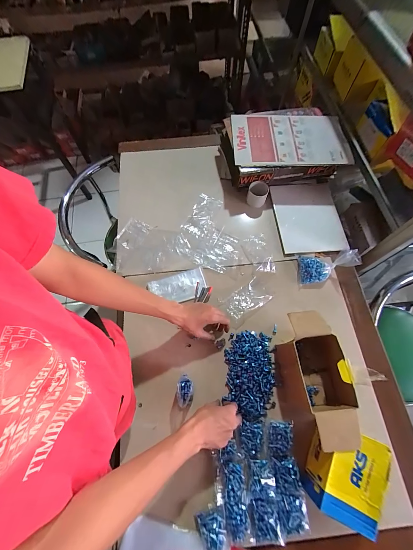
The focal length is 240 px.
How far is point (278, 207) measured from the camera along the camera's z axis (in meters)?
0.750

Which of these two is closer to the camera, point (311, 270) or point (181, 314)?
point (181, 314)

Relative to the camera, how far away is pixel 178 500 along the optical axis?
1.622 feet

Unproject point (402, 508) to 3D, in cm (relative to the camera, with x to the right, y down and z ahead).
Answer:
(39.9, 47.7, 48.4)

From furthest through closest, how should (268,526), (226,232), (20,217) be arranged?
(226,232) > (268,526) > (20,217)

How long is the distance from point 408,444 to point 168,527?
0.552 meters

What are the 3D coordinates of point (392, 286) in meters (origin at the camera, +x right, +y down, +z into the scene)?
(0.568, 0.035, 0.722)

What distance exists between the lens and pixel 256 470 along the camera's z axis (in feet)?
1.624

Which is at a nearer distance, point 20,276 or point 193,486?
point 20,276

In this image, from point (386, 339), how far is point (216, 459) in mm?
848

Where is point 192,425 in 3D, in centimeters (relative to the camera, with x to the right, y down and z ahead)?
(-2.5, 26.6, 41.8)

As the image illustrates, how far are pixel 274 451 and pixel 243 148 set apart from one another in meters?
0.777

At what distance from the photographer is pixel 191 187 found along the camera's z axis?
98.0 centimetres

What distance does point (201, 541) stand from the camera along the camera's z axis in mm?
461

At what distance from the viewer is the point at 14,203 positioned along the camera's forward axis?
0.251 meters

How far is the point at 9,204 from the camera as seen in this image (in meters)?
0.246

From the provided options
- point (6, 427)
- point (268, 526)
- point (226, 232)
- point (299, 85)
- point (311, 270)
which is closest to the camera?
point (6, 427)

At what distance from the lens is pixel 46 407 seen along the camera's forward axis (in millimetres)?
254

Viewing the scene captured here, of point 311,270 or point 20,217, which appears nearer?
point 20,217

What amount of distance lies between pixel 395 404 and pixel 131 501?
596 mm

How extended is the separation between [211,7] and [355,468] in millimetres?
2255

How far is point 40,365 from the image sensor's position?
0.772 ft

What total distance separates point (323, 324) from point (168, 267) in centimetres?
42.2
